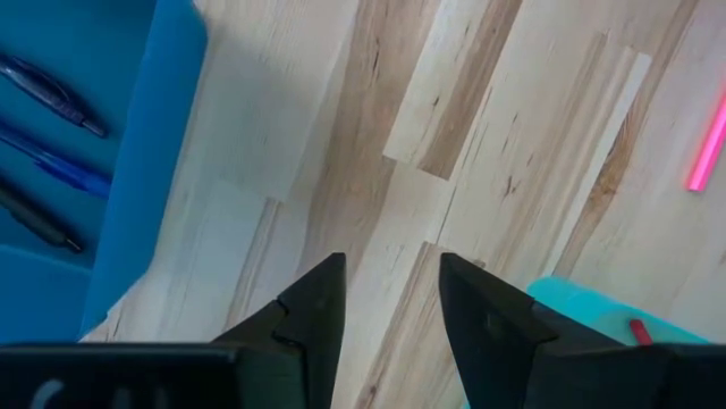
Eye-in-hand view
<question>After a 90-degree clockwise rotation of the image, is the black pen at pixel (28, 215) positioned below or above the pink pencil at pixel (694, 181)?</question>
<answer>above</answer>
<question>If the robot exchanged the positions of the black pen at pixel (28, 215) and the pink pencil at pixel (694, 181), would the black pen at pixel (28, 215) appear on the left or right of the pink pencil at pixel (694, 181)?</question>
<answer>right</answer>
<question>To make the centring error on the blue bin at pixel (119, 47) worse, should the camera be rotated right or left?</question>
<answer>right</answer>
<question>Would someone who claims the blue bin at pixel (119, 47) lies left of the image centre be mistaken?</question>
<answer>no</answer>
